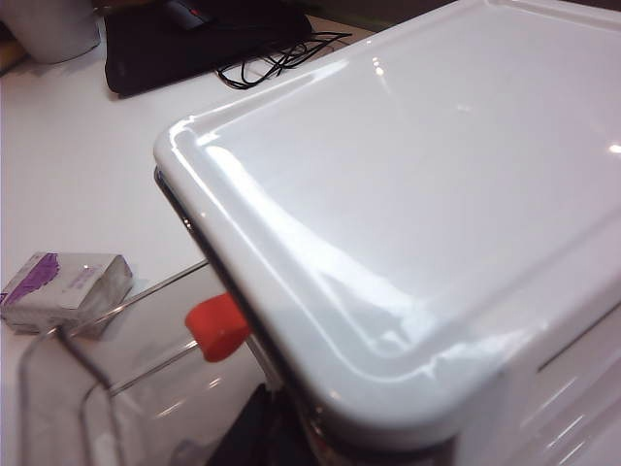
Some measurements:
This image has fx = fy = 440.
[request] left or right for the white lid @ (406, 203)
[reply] It's right for the white lid @ (406, 203).
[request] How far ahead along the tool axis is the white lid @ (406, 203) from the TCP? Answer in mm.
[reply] Close to 33mm.
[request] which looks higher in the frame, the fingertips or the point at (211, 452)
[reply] The fingertips are higher in the frame.
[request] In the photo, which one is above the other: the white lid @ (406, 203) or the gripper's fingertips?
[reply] In the photo, the white lid @ (406, 203) is above the gripper's fingertips.
